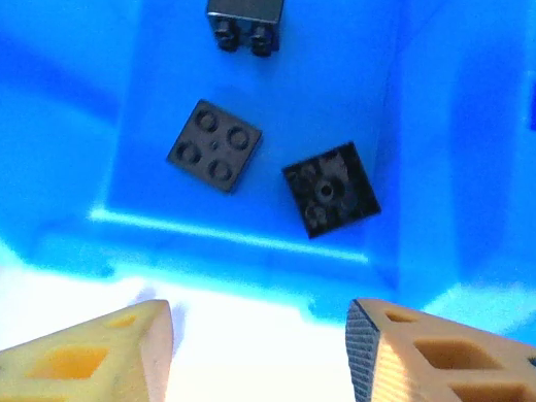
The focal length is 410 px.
From the small black square brick at (328,182), which vertical direction in the image leads to the small black lego at (245,2)? Say up or down. up
To place the small black square brick at (328,182) at the small black lego at (245,2), which direction across the image would it travel, left or right? left
Does a forward move of 3.6cm take the gripper's fingertips past the small black square brick at (328,182)? Answer yes or no. no
Is advancing the gripper 20cm too little to take its fingertips up to the small black lego at (245,2)? Answer yes or no. no
